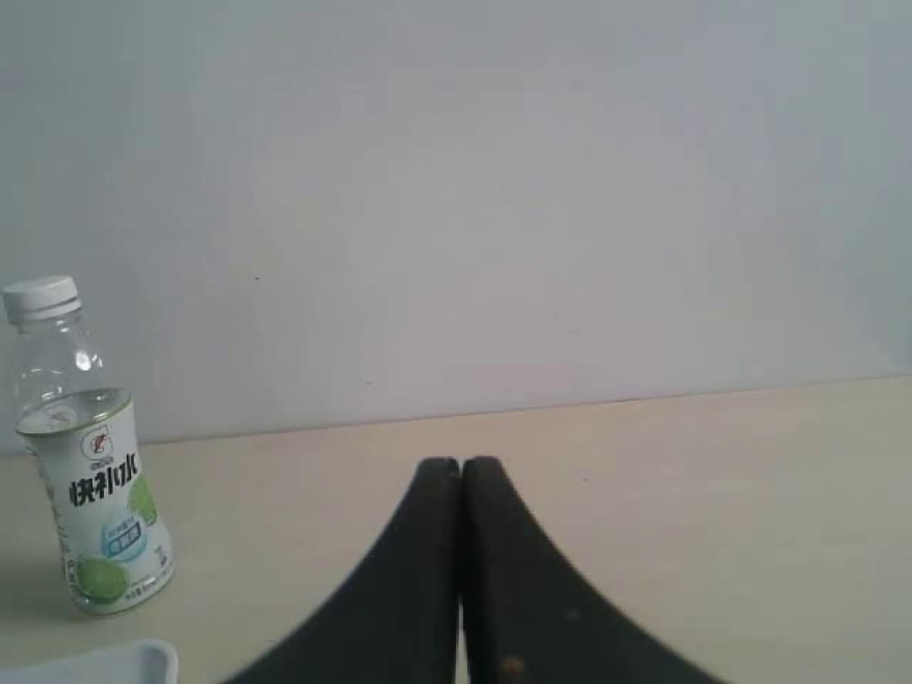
**Question:** How big is the gap between the gripper tips and the tray at x=100, y=663, in centimeters? Return JSON.
**Answer:** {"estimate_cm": 41.0}

**Question:** In this wrist-cam shot, is the bottle at x=94, y=492 right of the fingers? Return JSON.
**Answer:** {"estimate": false}

**Question:** Along the tool's pointing axis, how far past the tip is the bottle at x=94, y=492, in centimeters? Return JSON.
**Answer:** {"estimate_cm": 28.7}

